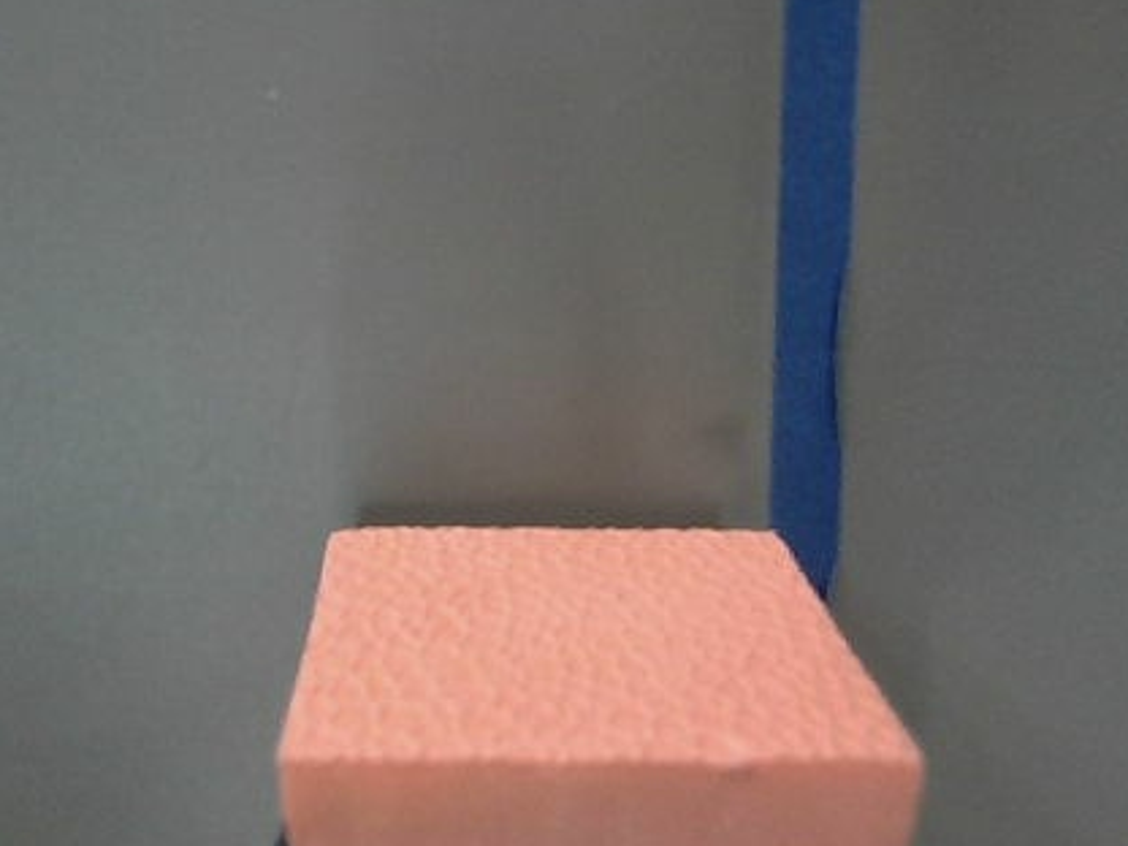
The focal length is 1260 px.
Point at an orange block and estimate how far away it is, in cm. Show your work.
Position in the image: (606, 779)
Opposite edges: (283, 789), (917, 789)
Apparent span = 917 − 283 = 634 px
Real span ≈ 5.9 cm
Depth = focal length × real span ÷ apparent span = 1260 × 5.9 ÷ 634 = 11.7 cm
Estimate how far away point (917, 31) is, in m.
0.165
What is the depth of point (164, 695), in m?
0.179
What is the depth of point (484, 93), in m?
0.166
